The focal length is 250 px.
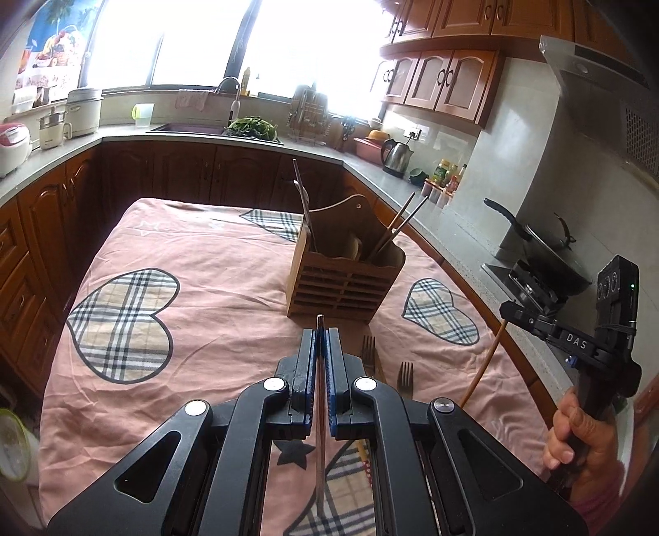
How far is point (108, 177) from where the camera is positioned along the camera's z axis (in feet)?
3.259

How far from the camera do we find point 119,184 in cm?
104.7

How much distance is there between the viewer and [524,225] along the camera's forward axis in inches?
28.32

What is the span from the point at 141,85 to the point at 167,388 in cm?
217.0

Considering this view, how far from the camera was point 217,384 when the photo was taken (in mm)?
250

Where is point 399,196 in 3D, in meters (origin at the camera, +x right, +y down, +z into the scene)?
(0.357, -0.322, 1.029)

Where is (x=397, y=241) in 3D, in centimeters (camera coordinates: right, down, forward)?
(23.3, -8.4, 71.3)

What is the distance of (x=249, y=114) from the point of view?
58.60 inches

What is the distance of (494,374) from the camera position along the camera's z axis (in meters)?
0.361

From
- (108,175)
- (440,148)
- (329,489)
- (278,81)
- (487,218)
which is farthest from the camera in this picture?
(278,81)

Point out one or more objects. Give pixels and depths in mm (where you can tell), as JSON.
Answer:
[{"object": "slatted wooden utensil holder", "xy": [342, 285], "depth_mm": 356}, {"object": "pink heart-patterned tabletop", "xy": [214, 330], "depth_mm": 309}, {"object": "pale wooden chopstick", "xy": [485, 364], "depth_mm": 194}, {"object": "thin dark chopstick", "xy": [320, 433]}]

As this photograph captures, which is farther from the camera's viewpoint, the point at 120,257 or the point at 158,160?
the point at 158,160

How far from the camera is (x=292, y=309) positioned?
14.69 inches

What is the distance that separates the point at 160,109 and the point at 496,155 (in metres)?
2.008

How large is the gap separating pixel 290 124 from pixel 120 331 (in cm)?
160.7

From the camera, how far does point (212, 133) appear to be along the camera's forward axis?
1.285 m

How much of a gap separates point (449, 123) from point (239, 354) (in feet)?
5.267
